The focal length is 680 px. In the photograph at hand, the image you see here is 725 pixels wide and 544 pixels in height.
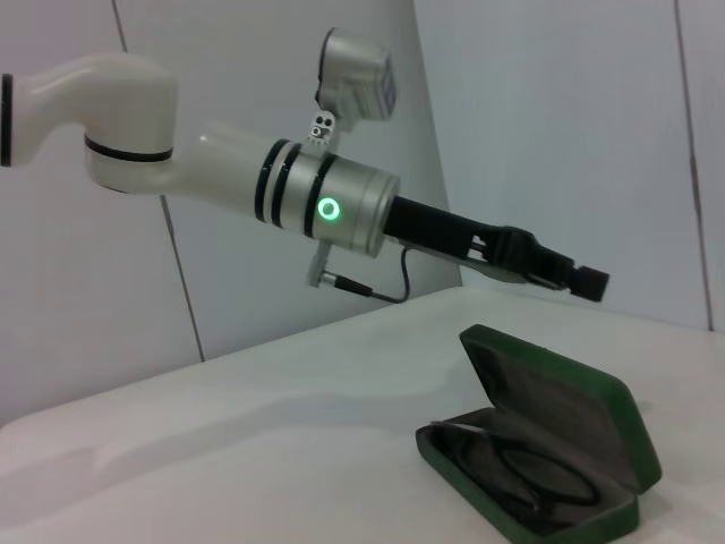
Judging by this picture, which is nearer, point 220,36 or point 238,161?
point 238,161

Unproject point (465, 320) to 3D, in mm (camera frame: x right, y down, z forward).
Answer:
(112, 55, 813)

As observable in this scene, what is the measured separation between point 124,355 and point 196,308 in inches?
3.78

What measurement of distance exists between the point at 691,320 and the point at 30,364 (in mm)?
681

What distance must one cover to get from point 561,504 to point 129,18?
65.8 centimetres

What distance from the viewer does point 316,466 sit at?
516mm

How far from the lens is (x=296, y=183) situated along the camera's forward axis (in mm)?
432

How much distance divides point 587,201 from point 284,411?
375 mm

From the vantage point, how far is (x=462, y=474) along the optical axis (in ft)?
1.434

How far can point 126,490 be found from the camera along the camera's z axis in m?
0.532

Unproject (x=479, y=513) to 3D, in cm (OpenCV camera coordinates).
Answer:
(6.6, 14.5, 41.7)

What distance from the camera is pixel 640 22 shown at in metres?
0.603

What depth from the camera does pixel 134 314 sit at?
0.795m

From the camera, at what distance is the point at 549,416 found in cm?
43.1

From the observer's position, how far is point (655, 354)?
61.2 cm

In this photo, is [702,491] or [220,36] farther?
[220,36]

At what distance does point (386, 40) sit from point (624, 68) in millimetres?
357

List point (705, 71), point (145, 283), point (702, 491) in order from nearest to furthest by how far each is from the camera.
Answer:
point (702, 491), point (705, 71), point (145, 283)

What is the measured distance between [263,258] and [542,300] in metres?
0.347

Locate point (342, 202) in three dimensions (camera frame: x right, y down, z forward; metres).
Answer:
(-0.017, -0.045, 0.431)

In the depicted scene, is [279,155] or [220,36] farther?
[220,36]

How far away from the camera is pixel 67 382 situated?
772mm

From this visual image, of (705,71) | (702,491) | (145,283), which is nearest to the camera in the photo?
(702,491)
